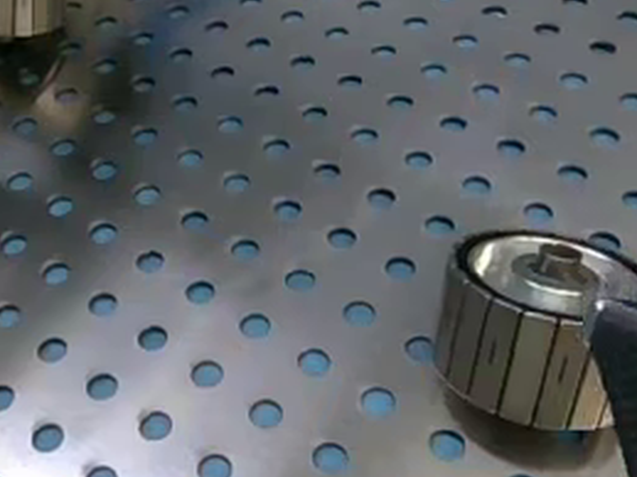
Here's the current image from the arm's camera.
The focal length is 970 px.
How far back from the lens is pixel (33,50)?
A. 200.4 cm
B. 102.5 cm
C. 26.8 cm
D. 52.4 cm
C.
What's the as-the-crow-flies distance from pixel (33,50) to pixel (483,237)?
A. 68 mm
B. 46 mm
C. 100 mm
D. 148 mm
D.
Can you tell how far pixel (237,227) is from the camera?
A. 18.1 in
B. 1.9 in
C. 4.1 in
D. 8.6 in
D.
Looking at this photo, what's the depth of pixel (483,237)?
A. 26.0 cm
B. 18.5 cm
B.
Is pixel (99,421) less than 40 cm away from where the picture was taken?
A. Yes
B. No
A.
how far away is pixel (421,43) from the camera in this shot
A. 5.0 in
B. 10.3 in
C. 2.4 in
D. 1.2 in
B.
